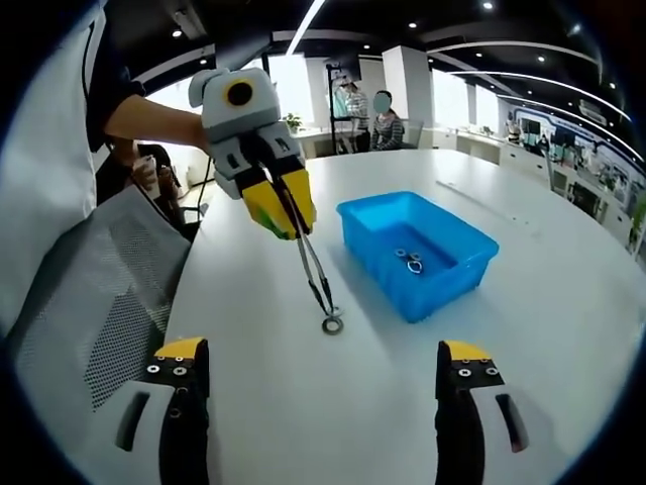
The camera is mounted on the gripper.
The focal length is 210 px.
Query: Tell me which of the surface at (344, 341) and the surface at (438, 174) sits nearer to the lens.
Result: surface at (344, 341)
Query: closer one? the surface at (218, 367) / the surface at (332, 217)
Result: surface at (218, 367)
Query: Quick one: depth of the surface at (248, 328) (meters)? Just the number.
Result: 0.185
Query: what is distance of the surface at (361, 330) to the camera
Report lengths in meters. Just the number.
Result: 0.174
